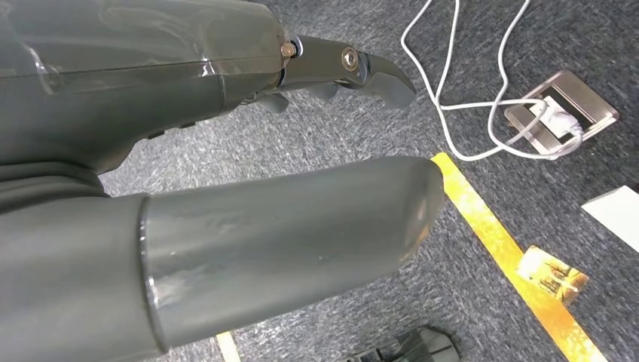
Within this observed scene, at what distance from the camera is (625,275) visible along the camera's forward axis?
46.9 centimetres

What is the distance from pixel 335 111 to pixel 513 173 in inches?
14.91

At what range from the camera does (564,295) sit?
1.626 ft

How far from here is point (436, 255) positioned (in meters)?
0.593

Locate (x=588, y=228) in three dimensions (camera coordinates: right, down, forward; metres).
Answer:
(0.411, 0.069, 0.493)

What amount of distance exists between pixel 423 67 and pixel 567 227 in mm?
384

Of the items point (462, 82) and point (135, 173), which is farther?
point (135, 173)

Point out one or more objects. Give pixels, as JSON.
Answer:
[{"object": "white cable", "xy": [469, 105]}]

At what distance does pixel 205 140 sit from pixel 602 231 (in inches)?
34.79

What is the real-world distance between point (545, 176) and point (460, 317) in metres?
0.277

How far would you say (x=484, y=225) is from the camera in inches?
22.12

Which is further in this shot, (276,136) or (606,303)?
(276,136)

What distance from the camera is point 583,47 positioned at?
0.533 meters

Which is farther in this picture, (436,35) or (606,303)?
(436,35)

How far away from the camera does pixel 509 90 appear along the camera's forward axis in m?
0.573

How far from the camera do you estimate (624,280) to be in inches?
18.46

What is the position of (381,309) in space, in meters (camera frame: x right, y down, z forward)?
(0.116, 0.243, 0.626)

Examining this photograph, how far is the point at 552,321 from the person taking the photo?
498mm
